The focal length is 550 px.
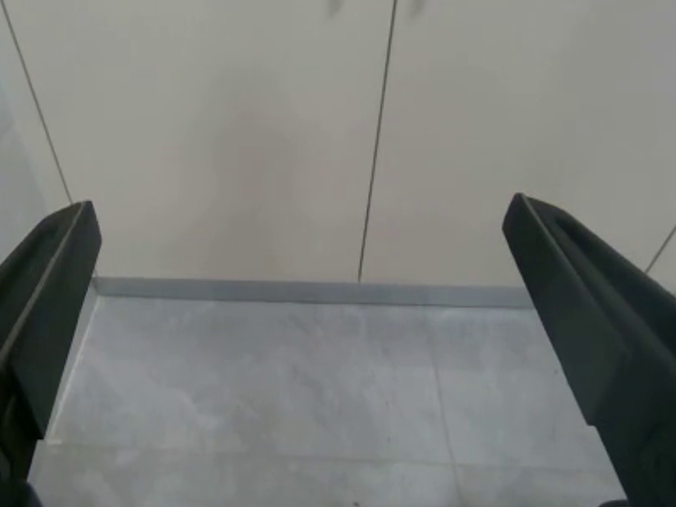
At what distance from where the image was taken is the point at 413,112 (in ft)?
2.080

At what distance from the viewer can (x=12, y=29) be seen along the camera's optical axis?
55.0 centimetres

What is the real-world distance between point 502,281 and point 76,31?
66.8 cm

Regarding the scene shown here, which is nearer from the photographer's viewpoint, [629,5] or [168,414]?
[629,5]

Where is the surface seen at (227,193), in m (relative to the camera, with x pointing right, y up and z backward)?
(-0.148, 0.080, -0.714)

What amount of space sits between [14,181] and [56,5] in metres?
0.225

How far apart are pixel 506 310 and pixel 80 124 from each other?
705 mm

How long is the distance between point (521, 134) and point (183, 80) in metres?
0.391

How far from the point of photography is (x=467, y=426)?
80.7 centimetres

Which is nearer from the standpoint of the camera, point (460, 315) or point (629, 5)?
point (629, 5)

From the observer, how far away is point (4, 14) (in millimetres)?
537

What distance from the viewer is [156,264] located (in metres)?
0.814

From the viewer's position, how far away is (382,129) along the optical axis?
65.1 centimetres

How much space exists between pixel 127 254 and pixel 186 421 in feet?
0.852

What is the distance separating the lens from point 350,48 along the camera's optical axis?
1.906ft

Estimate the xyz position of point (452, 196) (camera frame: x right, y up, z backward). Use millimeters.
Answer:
(141, 73, -724)

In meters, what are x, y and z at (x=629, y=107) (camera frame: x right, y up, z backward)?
(0.316, 0.161, -0.643)

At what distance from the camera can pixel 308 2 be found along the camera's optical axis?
0.545m

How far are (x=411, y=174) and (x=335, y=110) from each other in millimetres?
130

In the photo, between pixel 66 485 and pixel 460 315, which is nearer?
pixel 66 485

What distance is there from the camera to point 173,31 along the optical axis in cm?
55.8
